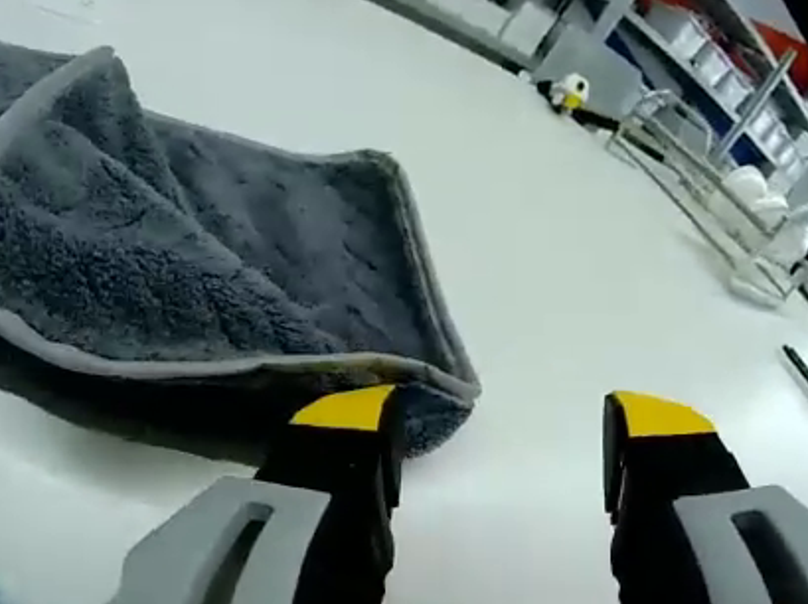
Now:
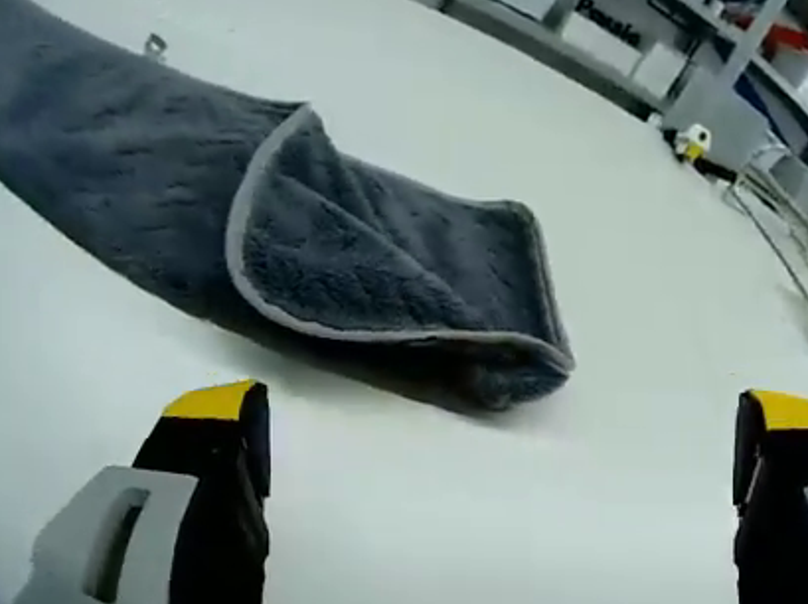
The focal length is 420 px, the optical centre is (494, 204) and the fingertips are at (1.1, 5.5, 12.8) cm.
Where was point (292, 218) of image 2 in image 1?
[57, 173]
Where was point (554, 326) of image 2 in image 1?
[438, 320]
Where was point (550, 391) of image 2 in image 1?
[448, 434]
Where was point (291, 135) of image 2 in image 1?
[81, 77]
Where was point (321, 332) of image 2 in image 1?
[78, 363]
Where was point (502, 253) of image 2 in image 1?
[361, 223]
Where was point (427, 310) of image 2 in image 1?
[250, 328]
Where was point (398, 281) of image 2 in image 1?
[203, 278]
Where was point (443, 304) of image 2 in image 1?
[273, 319]
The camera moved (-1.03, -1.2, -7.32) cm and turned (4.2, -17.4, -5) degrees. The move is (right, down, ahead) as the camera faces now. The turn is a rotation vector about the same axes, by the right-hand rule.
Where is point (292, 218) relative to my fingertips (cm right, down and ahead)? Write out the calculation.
Same point in image 1: (57, 173)
Lens distortion: too large to triangulate
Depth by eye ≈ 17.4 cm
Right of the camera ≈ -9.1 cm
Down from the camera ≈ 0.6 cm
Offset = (right, down, depth) − fingertips = (-9.1, 0.6, 17.4) − (1.1, 5.5, 12.8) = (-10.2, -4.9, 4.6) cm
If I closed now, would that point be between the fingertips? no
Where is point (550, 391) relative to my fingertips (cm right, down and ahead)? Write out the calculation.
Same point in image 1: (448, 434)
Lens distortion: large, but it mostly cancels out here
With the camera's turn undone = (448, 434) rotated by (-4.2, 17.4, 5) degrees = (555, 478)
Parallax in y = 478 − 391 = 87 px
Pixels from centre = 478 − 204 = 274 px
Depth = (focal length × move down − pixels from centre × move ahead) / parallax = (420 × (-1.2) − 274 × (-7.32)) / 87 = (-504 − (-2005.68)) / 87 = 1501.68 / 87 = 17.3 cm
Right of the camera ≈ 2.5 cm
Down from the camera ≈ 8.4 cm
Offset = (right, down, depth) − fingertips = (2.5, 8.4, 17.3) − (1.1, 5.5, 12.8) = (1.4, 2.9, 4.5) cm
If I closed now, would that point be between the fingertips? no
